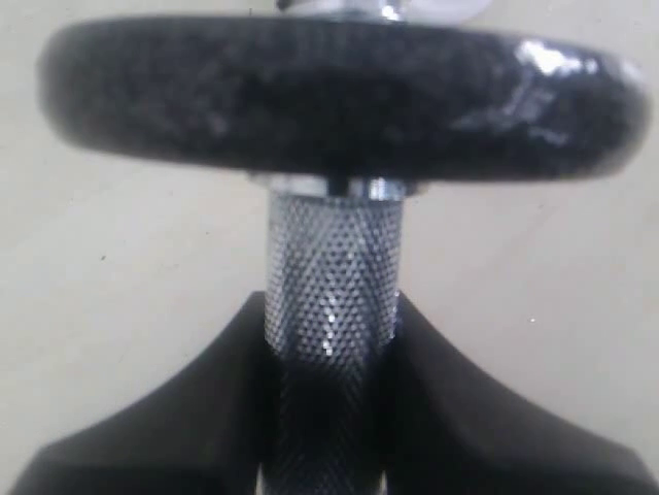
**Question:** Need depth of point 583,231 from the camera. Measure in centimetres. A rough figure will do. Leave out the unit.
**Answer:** 23

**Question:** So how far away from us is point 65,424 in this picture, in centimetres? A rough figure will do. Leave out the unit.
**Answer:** 19

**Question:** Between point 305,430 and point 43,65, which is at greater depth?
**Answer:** point 43,65

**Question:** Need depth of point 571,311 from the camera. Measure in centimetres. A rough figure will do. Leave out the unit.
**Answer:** 22

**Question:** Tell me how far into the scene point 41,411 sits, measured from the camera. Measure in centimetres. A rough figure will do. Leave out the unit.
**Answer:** 19

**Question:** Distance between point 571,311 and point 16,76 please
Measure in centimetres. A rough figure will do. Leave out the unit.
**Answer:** 27

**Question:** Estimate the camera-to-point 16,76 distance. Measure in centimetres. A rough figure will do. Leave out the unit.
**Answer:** 23

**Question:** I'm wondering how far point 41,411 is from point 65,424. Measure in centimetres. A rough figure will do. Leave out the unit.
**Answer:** 1

